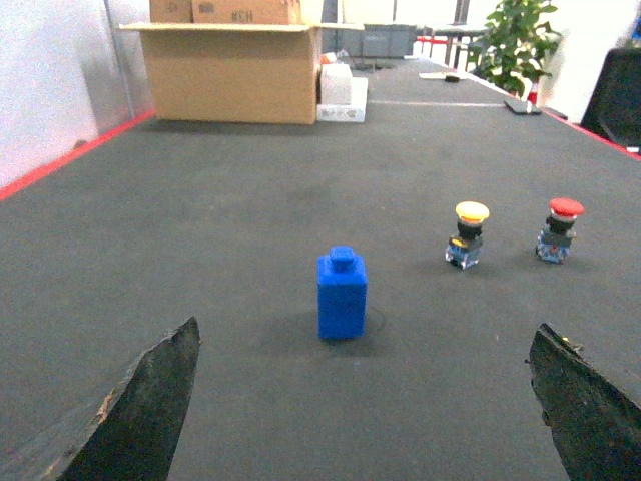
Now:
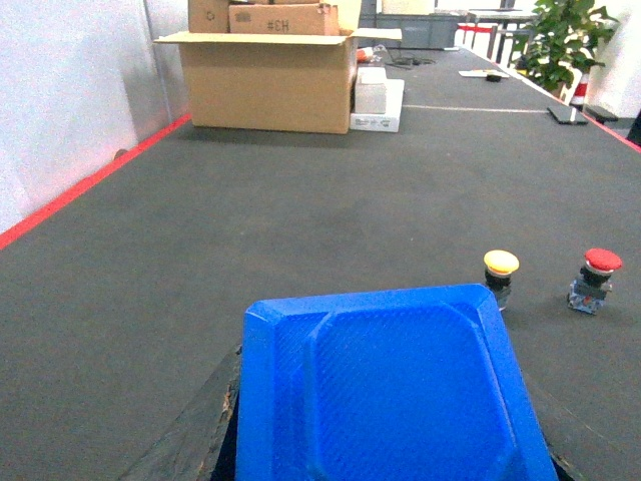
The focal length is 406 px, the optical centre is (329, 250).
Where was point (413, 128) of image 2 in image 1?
[378, 119]
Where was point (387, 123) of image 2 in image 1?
[352, 114]
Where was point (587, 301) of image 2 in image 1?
[554, 250]
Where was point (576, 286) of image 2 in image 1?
[543, 236]
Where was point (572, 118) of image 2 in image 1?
[528, 109]
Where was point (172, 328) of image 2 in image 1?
[142, 292]
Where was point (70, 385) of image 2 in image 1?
[31, 348]
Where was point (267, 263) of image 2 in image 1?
[240, 232]
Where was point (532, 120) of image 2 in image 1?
[490, 112]
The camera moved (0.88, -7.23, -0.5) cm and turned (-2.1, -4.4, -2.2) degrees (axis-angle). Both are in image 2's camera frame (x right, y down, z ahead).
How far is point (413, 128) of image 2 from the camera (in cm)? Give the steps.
Match in image 1: (378, 119)
Lens distortion: small
Corrected for the turn = (378, 119) rotated by (2.1, 4.4, 2.2) degrees = (416, 103)
Shift in y = 103 - 128 = -25 px
Pixels from centre = 103 - 250 = -147 px
Depth = (focal length · move down - pixels from centre · move ahead) / shift = (406 · (-7.23) - (-147) · (-0.5)) / (-25) = (-2935.38 - 73.5) / (-25) = -3008.88 / (-25) = 120.4 cm
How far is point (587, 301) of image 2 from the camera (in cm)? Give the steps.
Match in image 1: (554, 250)
Lens distortion: small
Corrected for the turn = (554, 250) rotated by (2.1, 4.4, 2.2) degrees = (597, 244)
Shift in y = 244 - 301 = -57 px
Pixels from centre = 244 - 250 = -6 px
Depth = (focal length · move down - pixels from centre · move ahead) / shift = (406 · (-7.23) - (-6) · (-0.5)) / (-57) = (-2935.38 - 3) / (-57) = -2938.38 / (-57) = 51.6 cm
